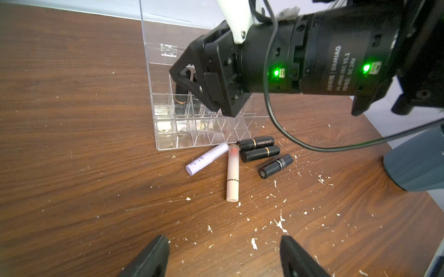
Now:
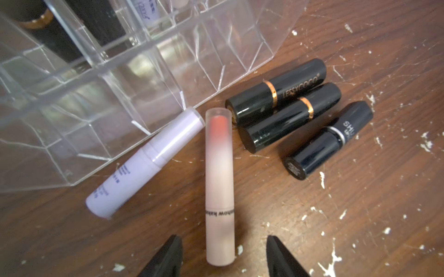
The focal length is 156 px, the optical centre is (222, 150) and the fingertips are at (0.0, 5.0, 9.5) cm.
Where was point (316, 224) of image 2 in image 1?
[273, 202]
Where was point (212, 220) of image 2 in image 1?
[230, 182]
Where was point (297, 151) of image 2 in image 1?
[263, 166]
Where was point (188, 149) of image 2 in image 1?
[220, 158]
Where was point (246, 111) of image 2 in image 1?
[244, 146]
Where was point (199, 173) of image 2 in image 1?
[224, 168]
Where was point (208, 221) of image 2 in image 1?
[228, 183]
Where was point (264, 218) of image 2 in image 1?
[250, 193]
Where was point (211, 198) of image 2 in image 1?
[231, 174]
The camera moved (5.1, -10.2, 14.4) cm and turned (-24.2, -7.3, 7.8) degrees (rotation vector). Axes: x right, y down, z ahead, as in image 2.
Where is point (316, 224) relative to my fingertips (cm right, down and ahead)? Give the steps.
In image 1: (273, 202)
Lens distortion: small
With the camera's turn undone = (273, 202) rotated by (24.2, 7.3, -7.8) degrees = (296, 126)
Parallax in y = 126 − 224 = -98 px
Pixels from centre = 126 − 150 = -24 px
Depth = (focal length × move down − pixels from centre × move ahead) / parallax = (156 × (-10.2) − (-24) × 14.4) / (-98) = (-1591.2 − (-345.6)) / (-98) = -1245.6 / (-98) = 12.7 cm
Right of the camera ≈ 7.7 cm
Down from the camera ≈ 5.7 cm
From the fingertips = (right, down, depth) − fingertips = (7.7, 5.7, 12.7) − (0.0, 5.0, 9.5) = (7.7, 0.7, 3.2) cm
Between the fingers? no
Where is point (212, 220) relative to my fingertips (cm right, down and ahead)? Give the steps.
In image 1: (230, 182)
Lens distortion: small
With the camera's turn undone = (230, 182) rotated by (24.2, 7.3, -7.8) degrees = (250, 112)
Parallax in y = 112 − 220 = -108 px
Pixels from centre = 112 − 150 = -38 px
Depth = (focal length × move down − pixels from centre × move ahead) / parallax = (156 × (-10.2) − (-38) × 14.4) / (-108) = (-1591.2 − (-547.2)) / (-108) = -1044 / (-108) = 9.7 cm
Right of the camera ≈ -0.6 cm
Down from the camera ≈ 4.1 cm
From the fingertips = (right, down, depth) − fingertips = (-0.6, 4.1, 9.7) − (0.0, 5.0, 9.5) = (-0.6, -0.9, 0.2) cm
Between the fingers? maybe
